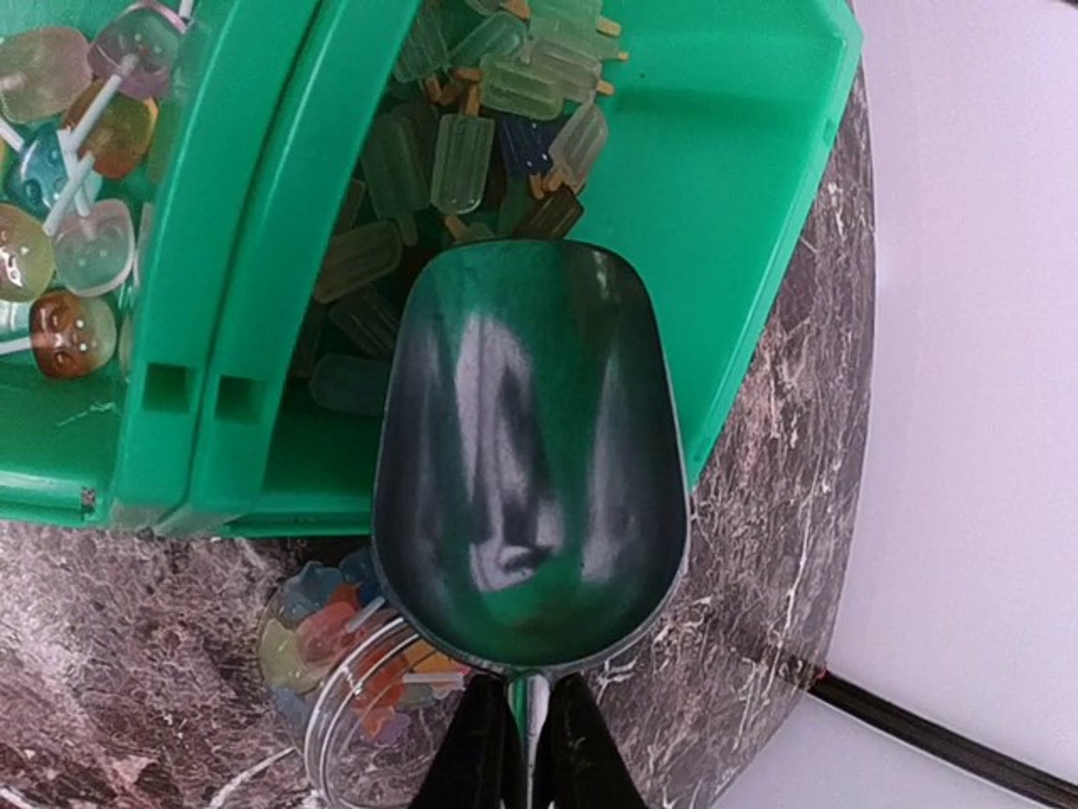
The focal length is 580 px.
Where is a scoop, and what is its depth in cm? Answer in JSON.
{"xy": [533, 501], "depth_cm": 10.6}
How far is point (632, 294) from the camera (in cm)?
12.2
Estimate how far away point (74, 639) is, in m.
0.124
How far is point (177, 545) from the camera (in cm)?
14.2
